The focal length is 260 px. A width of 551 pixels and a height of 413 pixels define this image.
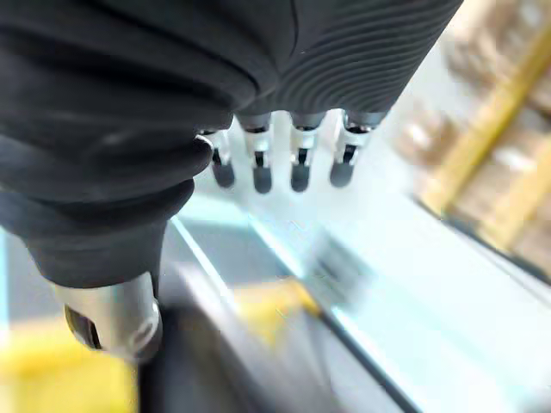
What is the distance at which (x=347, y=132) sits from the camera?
0.479 ft

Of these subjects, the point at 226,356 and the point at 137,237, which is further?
the point at 226,356

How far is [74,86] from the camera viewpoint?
0.042 metres

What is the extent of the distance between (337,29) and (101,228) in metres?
0.075

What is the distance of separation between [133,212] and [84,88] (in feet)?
0.106

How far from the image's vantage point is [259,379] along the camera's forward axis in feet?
0.490

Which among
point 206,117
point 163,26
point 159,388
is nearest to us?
point 163,26

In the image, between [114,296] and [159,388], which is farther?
[159,388]

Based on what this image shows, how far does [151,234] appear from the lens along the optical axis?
76mm

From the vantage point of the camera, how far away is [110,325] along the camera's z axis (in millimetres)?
83

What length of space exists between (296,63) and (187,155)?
0.141 ft

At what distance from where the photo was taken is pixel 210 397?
0.133 m

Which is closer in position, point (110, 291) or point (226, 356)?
point (110, 291)

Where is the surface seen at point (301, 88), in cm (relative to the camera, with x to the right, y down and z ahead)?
(1.2, -4.5, 9.1)

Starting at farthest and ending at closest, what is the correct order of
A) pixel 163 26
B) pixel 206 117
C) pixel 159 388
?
pixel 159 388, pixel 206 117, pixel 163 26

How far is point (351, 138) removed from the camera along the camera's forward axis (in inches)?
5.89

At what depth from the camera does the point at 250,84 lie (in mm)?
62

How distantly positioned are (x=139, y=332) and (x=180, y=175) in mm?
82

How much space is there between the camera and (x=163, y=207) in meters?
0.075

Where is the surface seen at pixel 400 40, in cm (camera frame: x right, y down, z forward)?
(3.8, -5.1, 7.5)

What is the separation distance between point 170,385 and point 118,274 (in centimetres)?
9.2

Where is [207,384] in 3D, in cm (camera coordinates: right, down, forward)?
(-3.2, 8.8, 13.7)

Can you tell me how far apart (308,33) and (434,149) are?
4.166 feet
